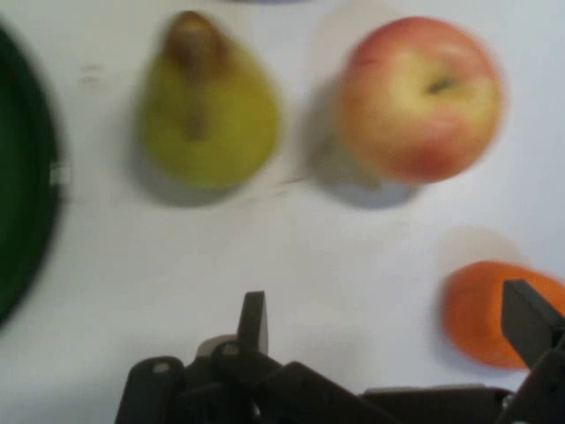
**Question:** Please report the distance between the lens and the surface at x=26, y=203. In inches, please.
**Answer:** 10.9 inches.

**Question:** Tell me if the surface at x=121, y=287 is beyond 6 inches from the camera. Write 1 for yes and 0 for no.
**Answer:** 1

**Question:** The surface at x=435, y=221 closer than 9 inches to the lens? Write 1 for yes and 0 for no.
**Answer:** 0

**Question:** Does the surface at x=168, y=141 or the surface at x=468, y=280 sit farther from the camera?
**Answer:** The surface at x=468, y=280, it's more distant.

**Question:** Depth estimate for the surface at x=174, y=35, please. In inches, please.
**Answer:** Roughly 8.3 inches.

